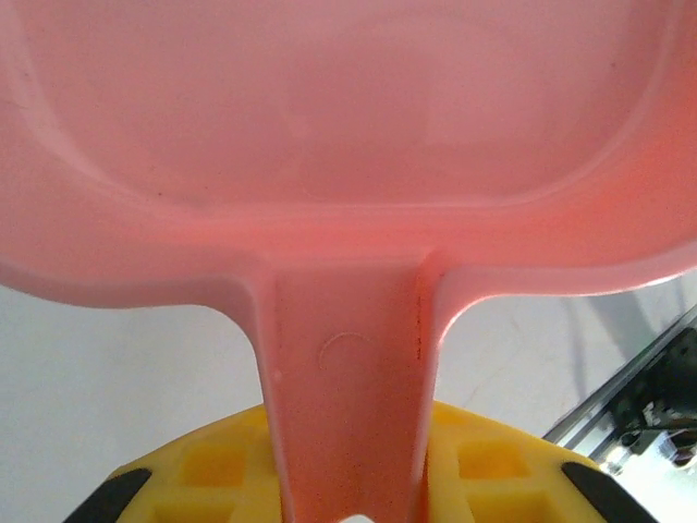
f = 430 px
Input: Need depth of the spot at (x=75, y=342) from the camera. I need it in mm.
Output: 283 mm
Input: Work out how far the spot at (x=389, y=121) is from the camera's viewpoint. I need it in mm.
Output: 79 mm
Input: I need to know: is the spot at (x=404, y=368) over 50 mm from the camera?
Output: Yes
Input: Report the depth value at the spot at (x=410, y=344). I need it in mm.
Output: 64 mm
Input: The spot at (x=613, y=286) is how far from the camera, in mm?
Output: 57 mm
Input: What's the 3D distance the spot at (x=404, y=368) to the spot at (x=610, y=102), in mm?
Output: 62 mm
